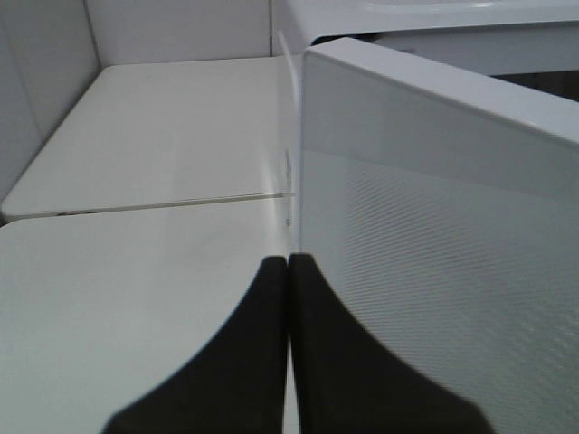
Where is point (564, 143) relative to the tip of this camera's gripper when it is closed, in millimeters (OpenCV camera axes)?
(96, -50, 36)

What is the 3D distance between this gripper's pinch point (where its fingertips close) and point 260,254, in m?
0.380

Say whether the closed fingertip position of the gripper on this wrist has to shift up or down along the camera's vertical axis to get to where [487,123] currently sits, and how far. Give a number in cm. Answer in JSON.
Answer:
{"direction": "up", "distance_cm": 6.1}

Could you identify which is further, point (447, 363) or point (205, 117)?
point (205, 117)

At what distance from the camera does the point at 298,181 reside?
1.032 ft

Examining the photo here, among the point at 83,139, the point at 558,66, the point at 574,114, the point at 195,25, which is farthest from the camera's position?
the point at 195,25

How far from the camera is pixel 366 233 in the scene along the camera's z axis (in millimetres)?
268

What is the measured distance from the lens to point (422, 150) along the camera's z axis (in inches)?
8.31

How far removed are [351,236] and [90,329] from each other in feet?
0.911

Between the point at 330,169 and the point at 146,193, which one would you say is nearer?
the point at 330,169

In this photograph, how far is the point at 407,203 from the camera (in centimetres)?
23.1

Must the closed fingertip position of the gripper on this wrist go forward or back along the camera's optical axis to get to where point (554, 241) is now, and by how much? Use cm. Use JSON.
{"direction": "forward", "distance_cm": 5.2}

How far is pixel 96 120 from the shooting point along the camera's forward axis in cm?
81.8

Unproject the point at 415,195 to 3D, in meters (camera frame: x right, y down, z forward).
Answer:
(0.064, -0.001, 0.225)

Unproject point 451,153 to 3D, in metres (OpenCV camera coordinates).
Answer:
(0.073, -0.019, 0.198)

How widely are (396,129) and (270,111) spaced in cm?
63.5

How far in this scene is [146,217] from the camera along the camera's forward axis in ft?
1.858

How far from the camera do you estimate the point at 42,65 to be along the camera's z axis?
722 mm

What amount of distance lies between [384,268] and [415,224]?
0.043m

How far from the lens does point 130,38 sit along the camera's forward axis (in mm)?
991

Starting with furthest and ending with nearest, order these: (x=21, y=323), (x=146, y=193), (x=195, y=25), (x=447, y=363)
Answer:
(x=195, y=25) → (x=146, y=193) → (x=21, y=323) → (x=447, y=363)

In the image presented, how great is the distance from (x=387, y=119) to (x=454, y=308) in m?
0.101

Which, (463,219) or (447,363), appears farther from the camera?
(447,363)

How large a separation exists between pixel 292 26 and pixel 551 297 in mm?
265

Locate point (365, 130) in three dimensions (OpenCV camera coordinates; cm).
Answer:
(4.2, -3.6, 24.0)

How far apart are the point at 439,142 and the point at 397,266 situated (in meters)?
0.082

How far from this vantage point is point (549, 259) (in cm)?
17.6
